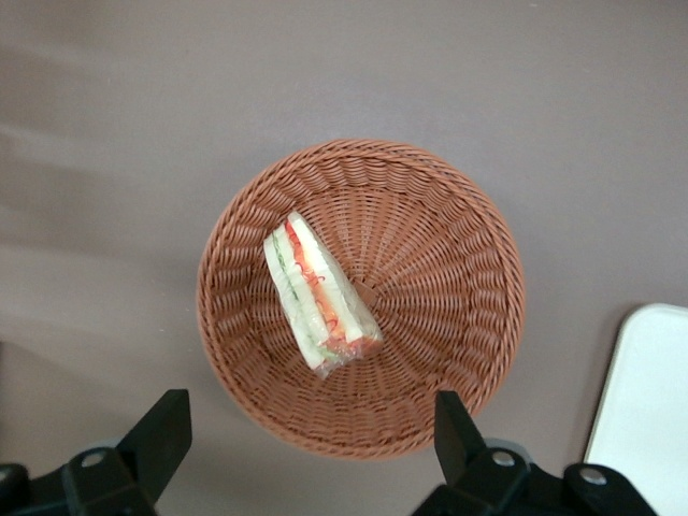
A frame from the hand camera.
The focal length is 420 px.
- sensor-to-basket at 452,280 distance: 410 millimeters.
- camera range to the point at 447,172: 355 millimeters.
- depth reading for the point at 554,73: 399 millimeters.
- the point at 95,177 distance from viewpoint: 420 millimeters.
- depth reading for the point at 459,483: 94 millimeters.
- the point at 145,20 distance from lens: 401 millimeters.
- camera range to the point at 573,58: 397 millimeters.
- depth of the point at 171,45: 403 millimeters.
